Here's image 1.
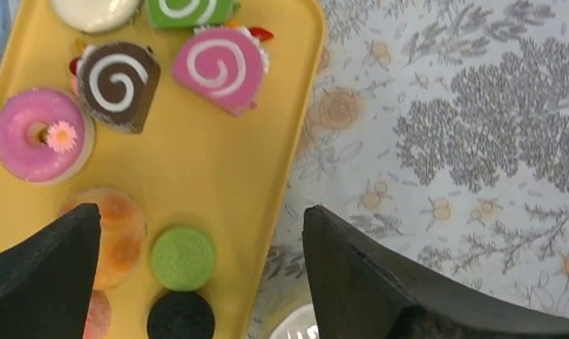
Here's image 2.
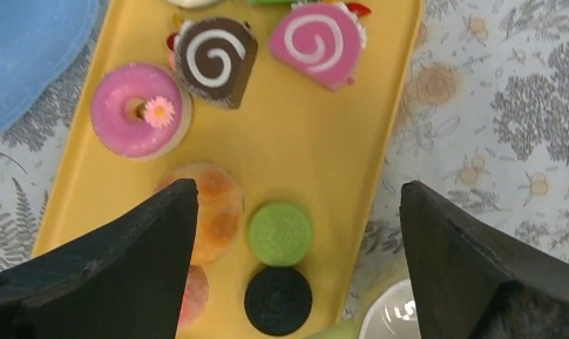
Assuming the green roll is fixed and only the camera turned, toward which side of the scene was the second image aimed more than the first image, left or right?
left
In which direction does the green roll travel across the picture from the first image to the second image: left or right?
right
